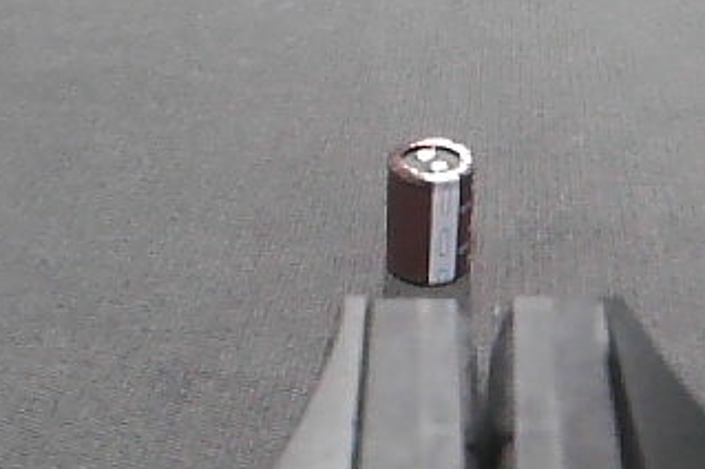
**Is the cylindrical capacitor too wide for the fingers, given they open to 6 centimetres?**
nope

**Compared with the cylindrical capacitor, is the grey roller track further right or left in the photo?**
left

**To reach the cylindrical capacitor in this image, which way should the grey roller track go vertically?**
down

